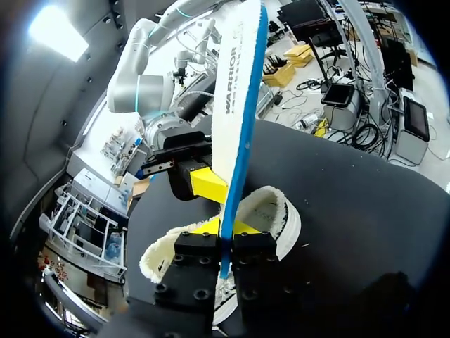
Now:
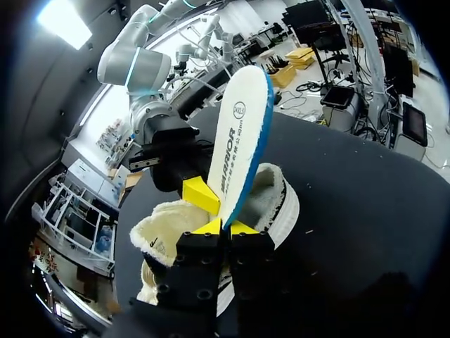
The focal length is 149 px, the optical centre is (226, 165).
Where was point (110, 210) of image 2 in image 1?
[118, 217]
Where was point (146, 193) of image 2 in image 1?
[155, 204]
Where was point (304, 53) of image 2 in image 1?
[301, 50]
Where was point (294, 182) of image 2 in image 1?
[295, 199]
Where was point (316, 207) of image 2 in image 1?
[314, 222]
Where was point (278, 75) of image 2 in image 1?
[278, 75]
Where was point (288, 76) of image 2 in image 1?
[287, 75]
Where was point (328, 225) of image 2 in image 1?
[325, 239]
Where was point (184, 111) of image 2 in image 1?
[186, 118]
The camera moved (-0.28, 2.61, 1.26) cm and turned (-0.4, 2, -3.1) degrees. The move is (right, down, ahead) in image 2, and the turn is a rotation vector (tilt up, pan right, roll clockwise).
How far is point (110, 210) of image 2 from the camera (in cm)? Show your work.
Same point in image 1: (118, 217)
Lens distortion: too large to triangulate
Depth by eye ≈ 279.1 cm
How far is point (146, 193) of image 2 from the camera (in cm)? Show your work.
Same point in image 1: (155, 204)
Lens distortion: too large to triangulate
Depth by eye ≈ 45.9 cm
